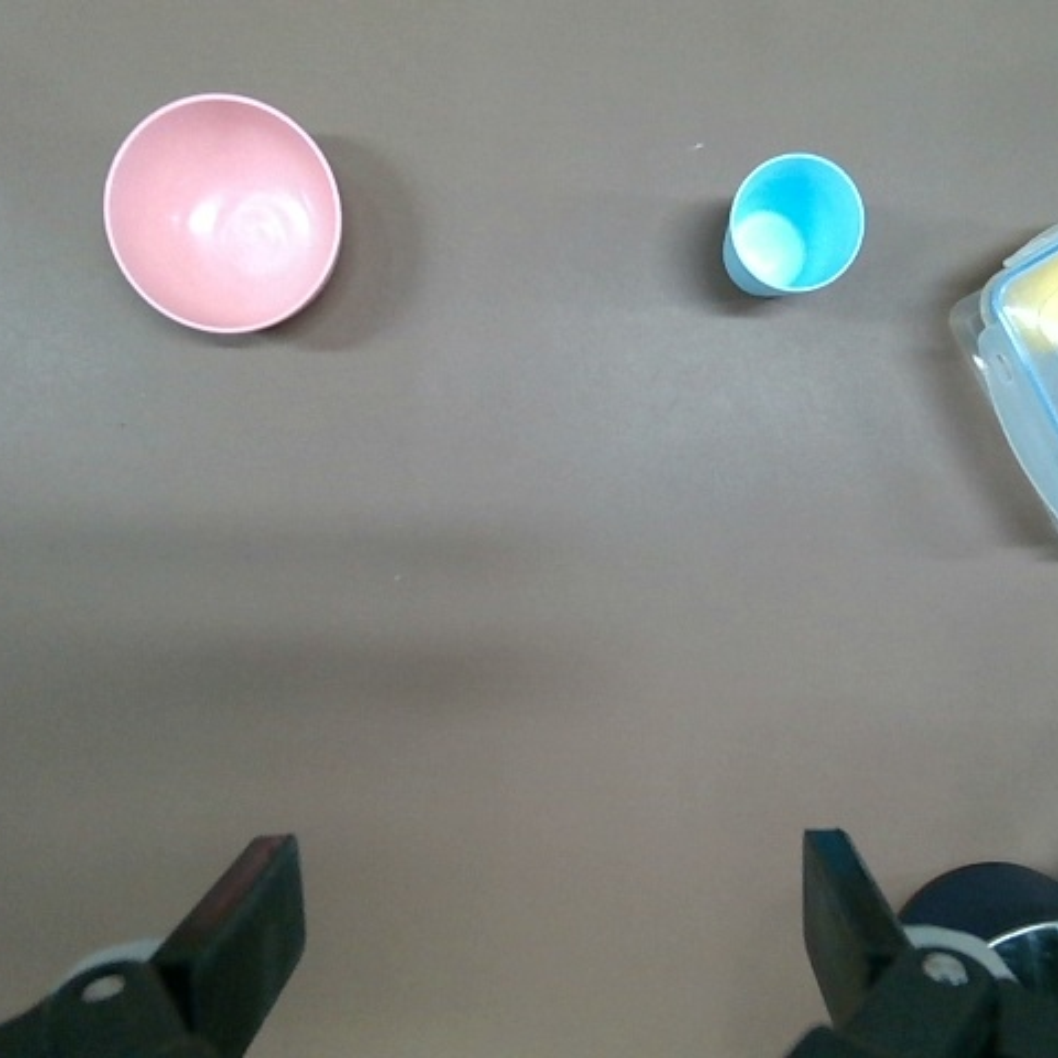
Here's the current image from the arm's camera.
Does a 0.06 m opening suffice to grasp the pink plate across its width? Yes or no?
No.

